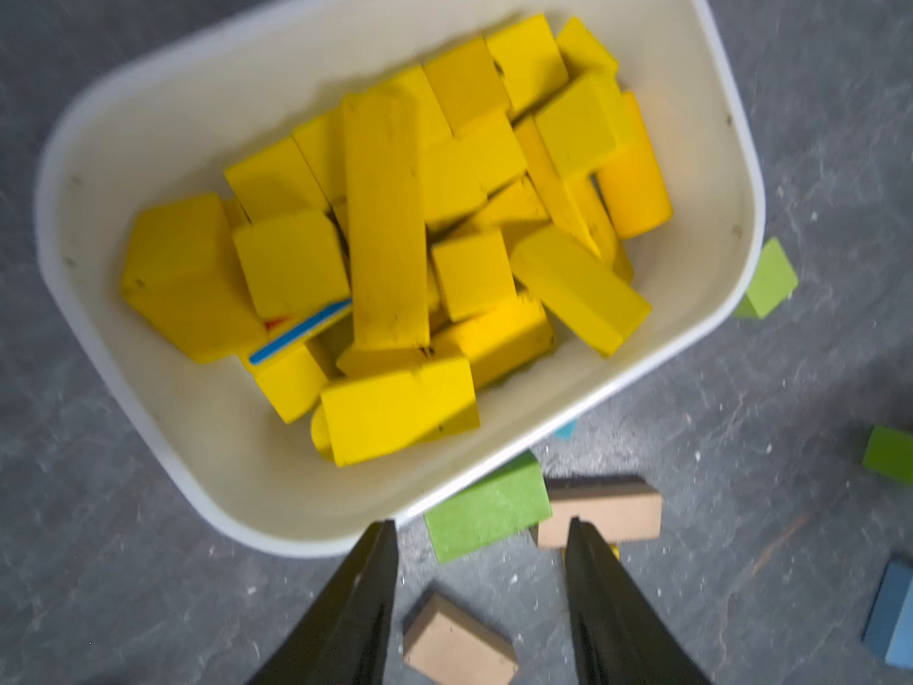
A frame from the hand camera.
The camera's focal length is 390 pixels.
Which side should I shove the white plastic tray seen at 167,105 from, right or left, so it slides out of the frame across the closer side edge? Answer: right
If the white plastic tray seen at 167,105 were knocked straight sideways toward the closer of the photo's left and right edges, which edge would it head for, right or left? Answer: left
